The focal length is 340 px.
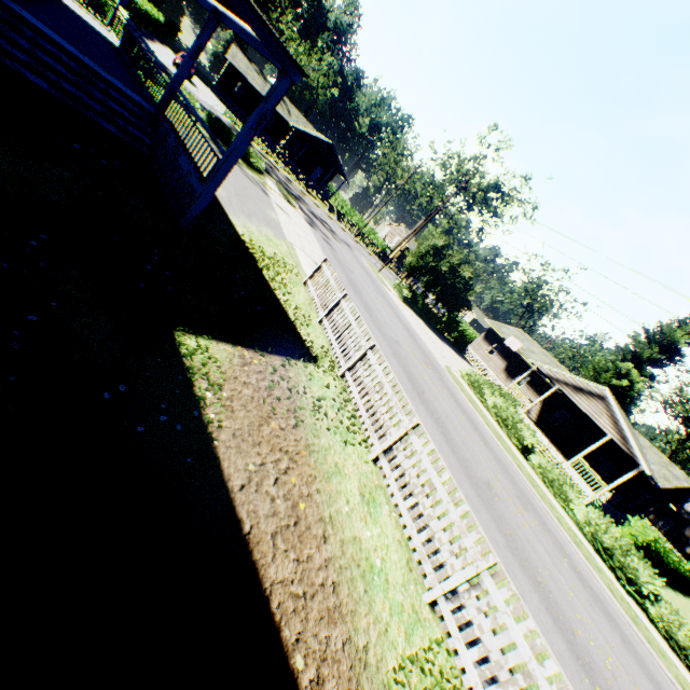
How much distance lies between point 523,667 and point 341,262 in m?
20.5

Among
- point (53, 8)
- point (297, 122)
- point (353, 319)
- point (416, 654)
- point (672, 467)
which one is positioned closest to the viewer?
point (416, 654)

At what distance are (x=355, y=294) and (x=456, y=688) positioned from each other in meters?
15.6

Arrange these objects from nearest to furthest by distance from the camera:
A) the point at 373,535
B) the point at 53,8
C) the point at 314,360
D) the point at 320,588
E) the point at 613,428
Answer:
1. the point at 320,588
2. the point at 373,535
3. the point at 314,360
4. the point at 53,8
5. the point at 613,428

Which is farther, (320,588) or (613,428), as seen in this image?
(613,428)

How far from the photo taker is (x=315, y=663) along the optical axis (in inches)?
134

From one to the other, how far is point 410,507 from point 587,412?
25.5m

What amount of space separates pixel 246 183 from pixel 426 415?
15158 mm

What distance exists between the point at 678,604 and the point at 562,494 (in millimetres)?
16610

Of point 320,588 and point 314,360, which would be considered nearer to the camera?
point 320,588

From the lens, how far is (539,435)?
26922 mm

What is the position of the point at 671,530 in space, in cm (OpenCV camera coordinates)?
(5117, 2918, 5412)

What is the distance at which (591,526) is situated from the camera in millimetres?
16250

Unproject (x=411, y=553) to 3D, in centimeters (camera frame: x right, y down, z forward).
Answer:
(111, 348, 575)

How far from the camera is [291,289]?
11.2 meters

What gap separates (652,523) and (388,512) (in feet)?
244

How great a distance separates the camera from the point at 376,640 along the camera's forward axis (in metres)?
4.10

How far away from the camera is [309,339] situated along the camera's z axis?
934 centimetres

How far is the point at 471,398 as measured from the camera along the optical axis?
21.4m

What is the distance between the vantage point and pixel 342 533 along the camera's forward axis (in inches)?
196

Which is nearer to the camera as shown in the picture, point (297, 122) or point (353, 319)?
point (353, 319)

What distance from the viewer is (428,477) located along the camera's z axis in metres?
6.10

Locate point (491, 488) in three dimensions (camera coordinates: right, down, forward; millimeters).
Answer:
(4879, 4807, 11523)
